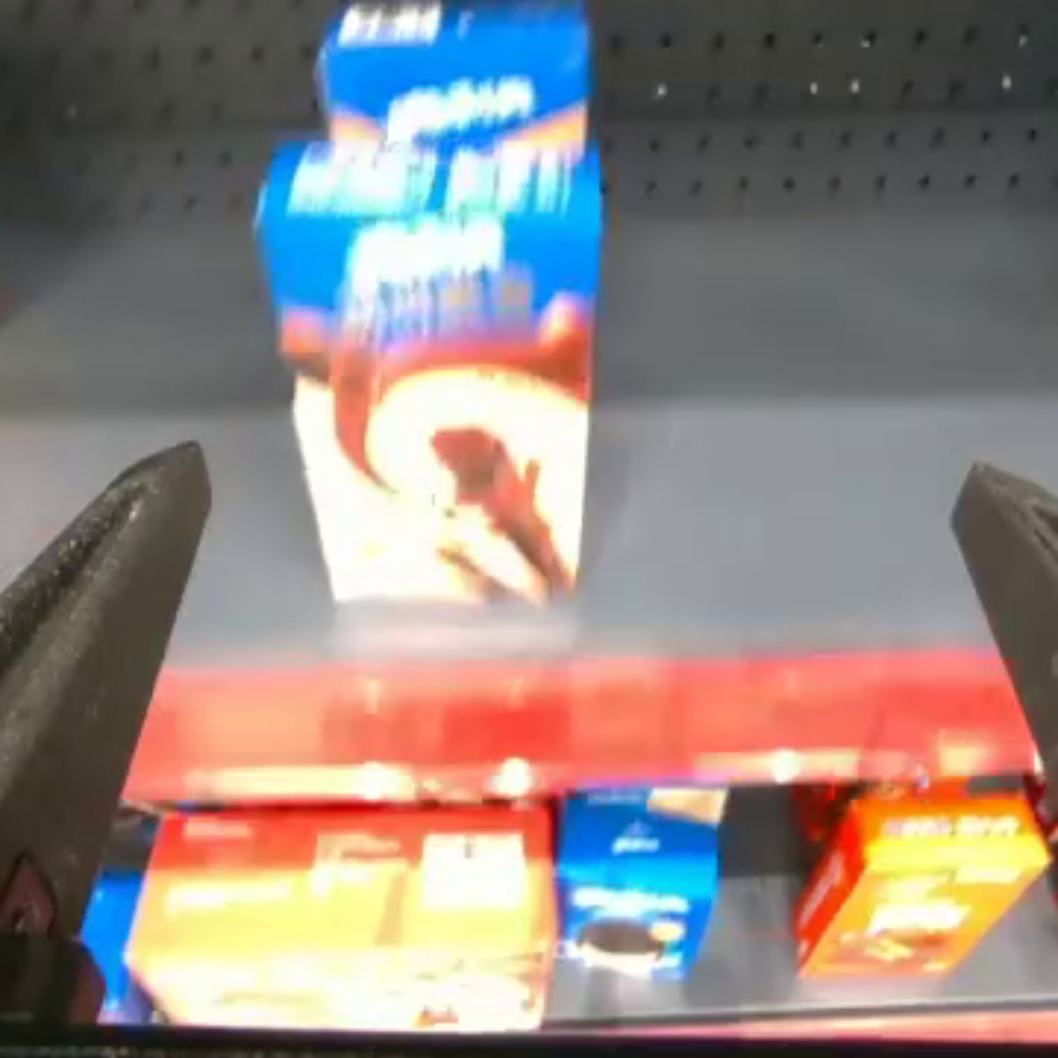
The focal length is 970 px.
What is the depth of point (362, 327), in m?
0.258
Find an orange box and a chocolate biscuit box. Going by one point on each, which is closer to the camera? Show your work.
Orange box: pixel (339, 915), depth ≈ 53.0 cm
Chocolate biscuit box: pixel (430, 248), depth ≈ 23.9 cm
Comparison: 23.9 < 53.0
Closer: chocolate biscuit box
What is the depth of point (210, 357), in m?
0.431
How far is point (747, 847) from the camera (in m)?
0.707
